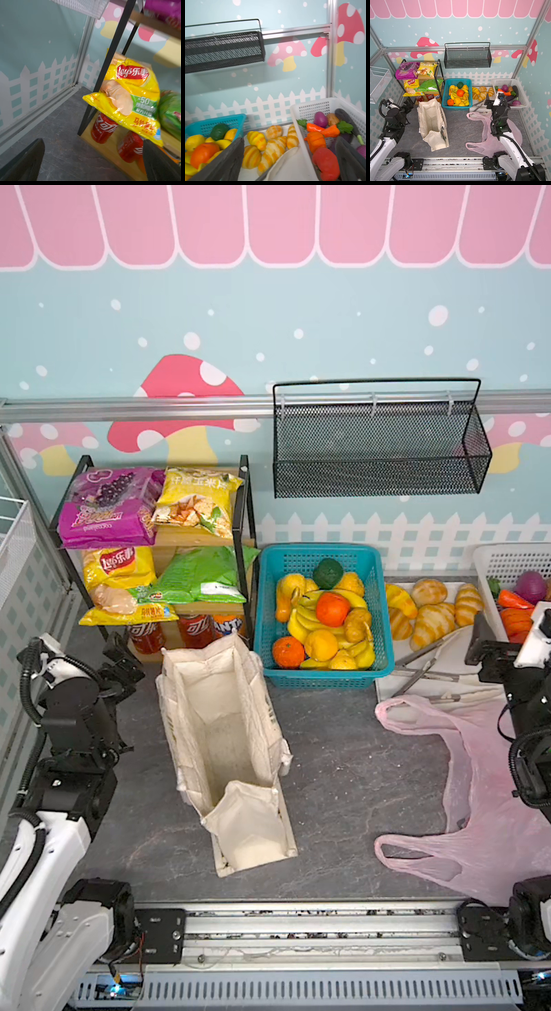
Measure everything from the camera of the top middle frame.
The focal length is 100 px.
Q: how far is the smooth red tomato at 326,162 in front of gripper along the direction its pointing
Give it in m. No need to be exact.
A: 0.09 metres
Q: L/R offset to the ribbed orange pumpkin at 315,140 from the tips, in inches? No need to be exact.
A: 4 inches right
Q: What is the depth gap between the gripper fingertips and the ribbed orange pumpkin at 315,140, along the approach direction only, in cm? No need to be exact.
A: 18 centimetres
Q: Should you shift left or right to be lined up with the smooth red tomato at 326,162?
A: Right
